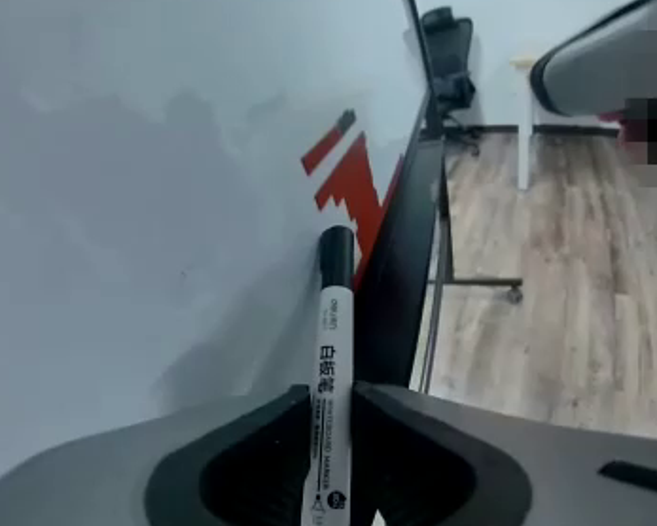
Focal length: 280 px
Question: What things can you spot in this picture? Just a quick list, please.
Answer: Marker, gripper, whiteboard, red shapes, office chair, wooden-look floor

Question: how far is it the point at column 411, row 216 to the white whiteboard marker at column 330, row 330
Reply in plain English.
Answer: It's about 0.184 m.

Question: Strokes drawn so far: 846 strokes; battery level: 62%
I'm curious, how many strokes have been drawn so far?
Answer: 846 strokes

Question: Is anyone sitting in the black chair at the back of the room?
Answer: No, it's empty.

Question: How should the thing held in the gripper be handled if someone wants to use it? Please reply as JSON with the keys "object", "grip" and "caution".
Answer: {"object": "whiteboard marker", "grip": "hold it firmly around the white barrel without squeezing too hard", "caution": "pull the black cap off before writing and put it back on afterwards so the tip doesn't dry out"}

